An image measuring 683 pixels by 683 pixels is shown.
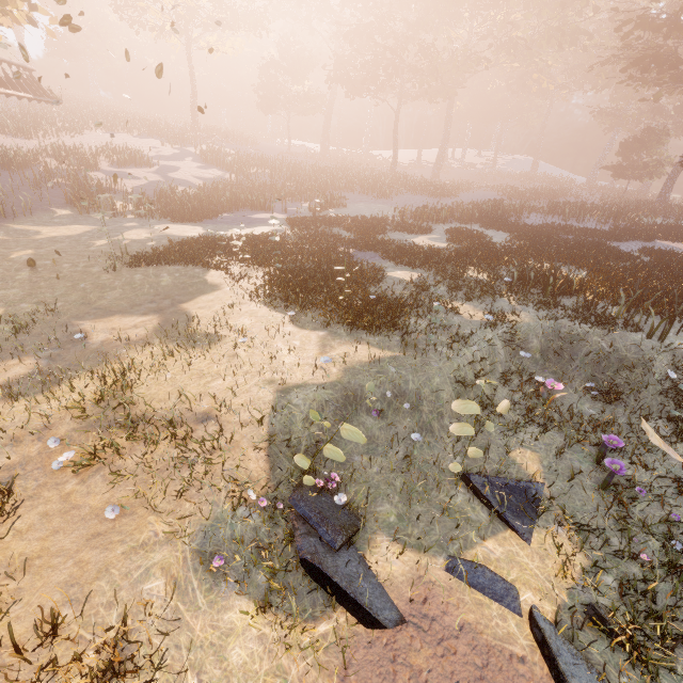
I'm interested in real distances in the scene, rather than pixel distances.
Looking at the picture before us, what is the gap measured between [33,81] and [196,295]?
27404 millimetres

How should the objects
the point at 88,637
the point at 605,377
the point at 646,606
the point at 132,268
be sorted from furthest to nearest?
1. the point at 132,268
2. the point at 605,377
3. the point at 646,606
4. the point at 88,637

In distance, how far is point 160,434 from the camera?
588 centimetres

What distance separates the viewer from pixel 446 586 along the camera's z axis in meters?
4.82

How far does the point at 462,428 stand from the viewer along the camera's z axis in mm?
5590

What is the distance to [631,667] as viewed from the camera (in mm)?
4121

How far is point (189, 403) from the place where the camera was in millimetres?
6500

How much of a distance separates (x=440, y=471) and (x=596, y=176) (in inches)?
2631

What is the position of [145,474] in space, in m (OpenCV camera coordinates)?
(-3.24, 2.20, 5.65)

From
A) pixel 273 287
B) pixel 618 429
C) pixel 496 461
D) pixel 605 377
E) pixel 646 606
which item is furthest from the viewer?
pixel 273 287

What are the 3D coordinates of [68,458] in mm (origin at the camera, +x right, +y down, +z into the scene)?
(-4572, 1960, 5727)

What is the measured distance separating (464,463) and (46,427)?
8003 millimetres

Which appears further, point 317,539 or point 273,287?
point 273,287

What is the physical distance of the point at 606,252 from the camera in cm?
1698

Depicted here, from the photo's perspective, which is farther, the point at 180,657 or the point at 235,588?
the point at 235,588

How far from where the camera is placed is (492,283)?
1282 centimetres

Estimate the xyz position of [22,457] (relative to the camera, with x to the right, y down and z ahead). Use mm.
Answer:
(-5746, 2089, 6160)

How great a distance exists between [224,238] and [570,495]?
1684cm

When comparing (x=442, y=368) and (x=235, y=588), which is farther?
(x=442, y=368)

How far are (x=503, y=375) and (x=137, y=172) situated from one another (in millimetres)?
32356

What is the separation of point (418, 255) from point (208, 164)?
29304 mm

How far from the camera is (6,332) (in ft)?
30.4

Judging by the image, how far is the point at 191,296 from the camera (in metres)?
11.5
